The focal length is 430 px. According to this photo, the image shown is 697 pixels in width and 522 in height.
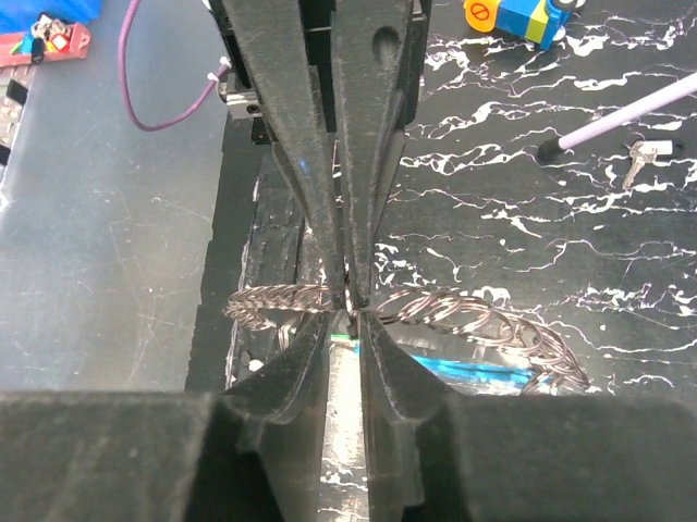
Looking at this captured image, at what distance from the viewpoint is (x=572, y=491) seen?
2.9 centimetres

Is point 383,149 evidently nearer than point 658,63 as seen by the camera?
Yes

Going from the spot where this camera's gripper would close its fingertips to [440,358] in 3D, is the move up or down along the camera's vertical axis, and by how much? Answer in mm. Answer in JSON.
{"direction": "down", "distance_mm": 76}

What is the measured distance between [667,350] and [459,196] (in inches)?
9.79

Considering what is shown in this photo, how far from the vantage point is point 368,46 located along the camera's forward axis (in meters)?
0.114

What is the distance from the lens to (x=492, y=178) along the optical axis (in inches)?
18.62

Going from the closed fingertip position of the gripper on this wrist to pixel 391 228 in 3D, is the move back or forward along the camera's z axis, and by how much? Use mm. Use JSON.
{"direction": "forward", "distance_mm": 337}

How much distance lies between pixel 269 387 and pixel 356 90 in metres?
0.082

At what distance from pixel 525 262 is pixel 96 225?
55.8 centimetres

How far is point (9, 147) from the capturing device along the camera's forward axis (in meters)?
0.673

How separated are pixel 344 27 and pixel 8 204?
0.743m

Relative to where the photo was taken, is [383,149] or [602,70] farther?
[602,70]

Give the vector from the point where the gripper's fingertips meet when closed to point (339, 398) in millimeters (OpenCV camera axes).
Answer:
(-9, 122, 304)

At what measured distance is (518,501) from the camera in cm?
2.9

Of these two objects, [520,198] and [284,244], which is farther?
[284,244]

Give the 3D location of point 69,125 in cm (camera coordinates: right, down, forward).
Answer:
(-43.3, -21.6, 65.3)

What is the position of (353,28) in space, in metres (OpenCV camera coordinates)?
(0.001, -0.062, 0.112)

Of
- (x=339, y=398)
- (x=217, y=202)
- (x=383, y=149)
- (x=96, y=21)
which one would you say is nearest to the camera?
(x=383, y=149)

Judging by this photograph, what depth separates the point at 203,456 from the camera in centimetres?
3.2

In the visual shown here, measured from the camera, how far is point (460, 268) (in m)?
0.457

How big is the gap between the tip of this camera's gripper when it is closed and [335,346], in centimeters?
32.4

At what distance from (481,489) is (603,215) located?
48.4 cm

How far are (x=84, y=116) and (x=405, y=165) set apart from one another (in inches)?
20.01

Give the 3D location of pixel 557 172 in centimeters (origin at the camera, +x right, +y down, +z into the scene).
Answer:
(22.5, -10.0, 45.8)

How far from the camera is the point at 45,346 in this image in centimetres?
56.1

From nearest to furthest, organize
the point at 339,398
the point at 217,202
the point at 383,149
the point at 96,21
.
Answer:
the point at 383,149 < the point at 339,398 < the point at 217,202 < the point at 96,21

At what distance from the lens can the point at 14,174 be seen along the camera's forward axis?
2.151 ft
